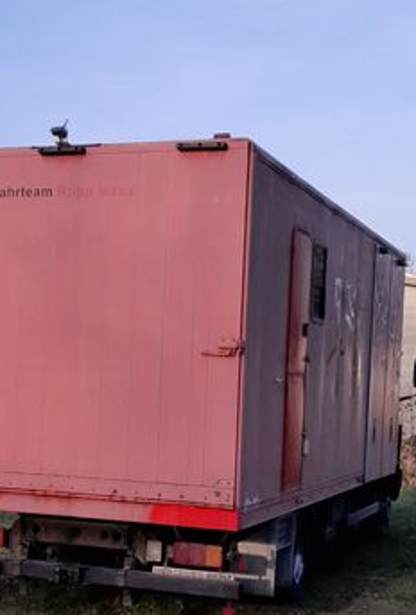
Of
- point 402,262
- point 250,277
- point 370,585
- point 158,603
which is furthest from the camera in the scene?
point 402,262

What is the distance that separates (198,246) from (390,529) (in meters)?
8.25

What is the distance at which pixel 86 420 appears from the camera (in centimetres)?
683

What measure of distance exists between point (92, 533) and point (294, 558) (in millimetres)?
1905

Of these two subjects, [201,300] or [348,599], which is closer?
[201,300]

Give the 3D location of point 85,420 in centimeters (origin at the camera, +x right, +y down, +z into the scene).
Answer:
(-80, 74, 683)

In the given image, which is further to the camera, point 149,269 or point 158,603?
point 158,603

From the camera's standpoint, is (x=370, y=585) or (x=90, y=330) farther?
(x=370, y=585)

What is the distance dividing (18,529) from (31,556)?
0.77ft

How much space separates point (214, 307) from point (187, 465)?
1009 mm

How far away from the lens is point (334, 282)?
8.77 meters

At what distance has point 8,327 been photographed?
7.04 meters

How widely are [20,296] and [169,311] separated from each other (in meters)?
1.05

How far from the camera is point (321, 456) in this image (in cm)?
864

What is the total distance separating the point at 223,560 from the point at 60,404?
1.49m

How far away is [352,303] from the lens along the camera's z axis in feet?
31.3

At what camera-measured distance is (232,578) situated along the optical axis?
22.3ft

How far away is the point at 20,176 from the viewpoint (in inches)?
278

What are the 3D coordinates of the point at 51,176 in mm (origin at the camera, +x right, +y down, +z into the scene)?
(-1037, -862, 6989)

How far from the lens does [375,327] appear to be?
426 inches

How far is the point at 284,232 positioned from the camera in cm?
732

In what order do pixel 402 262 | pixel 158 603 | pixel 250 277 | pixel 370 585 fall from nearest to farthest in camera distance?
pixel 250 277 < pixel 158 603 < pixel 370 585 < pixel 402 262

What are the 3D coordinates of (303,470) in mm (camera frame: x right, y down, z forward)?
(731, 1243, 7977)
